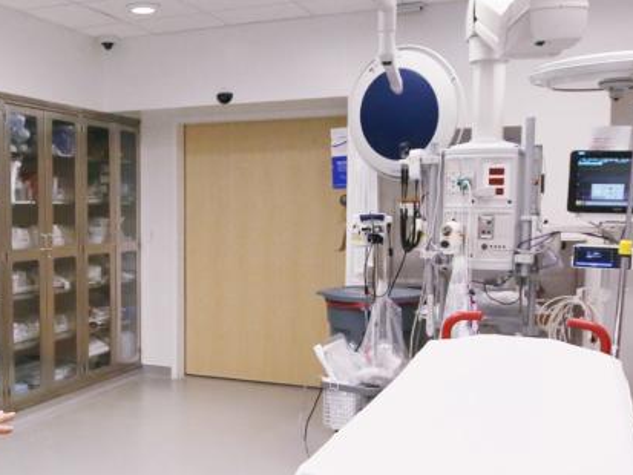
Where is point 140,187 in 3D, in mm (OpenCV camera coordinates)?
(-1509, -423, 6897)

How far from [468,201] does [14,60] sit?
3.31 meters

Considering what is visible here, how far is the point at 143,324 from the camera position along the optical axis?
22.6 ft

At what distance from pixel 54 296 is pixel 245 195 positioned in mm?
1793

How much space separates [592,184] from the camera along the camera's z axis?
3.86 m

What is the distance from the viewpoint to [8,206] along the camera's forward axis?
523cm

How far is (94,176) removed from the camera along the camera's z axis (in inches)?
254

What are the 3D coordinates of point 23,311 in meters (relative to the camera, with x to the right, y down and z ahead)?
(-2.12, 0.53, 5.66)

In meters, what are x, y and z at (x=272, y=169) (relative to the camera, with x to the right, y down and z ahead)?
(-0.38, -0.53, 6.64)

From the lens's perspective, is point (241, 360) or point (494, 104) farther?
point (241, 360)

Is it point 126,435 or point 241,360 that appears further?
point 241,360

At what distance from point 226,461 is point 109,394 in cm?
186

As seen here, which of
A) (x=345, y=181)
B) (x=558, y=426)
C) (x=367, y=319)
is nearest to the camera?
(x=558, y=426)

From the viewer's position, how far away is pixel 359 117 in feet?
12.6

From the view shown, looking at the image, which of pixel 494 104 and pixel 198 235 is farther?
pixel 198 235

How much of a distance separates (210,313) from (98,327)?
0.97m

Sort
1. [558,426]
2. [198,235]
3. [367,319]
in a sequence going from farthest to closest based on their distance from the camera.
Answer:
[198,235]
[367,319]
[558,426]

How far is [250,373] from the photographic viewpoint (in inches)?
266

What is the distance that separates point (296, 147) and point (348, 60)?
3.28ft

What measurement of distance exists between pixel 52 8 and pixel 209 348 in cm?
300

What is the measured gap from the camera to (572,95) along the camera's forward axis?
5.28 metres

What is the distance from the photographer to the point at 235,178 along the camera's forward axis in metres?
6.74

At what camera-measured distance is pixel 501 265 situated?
3.59 meters
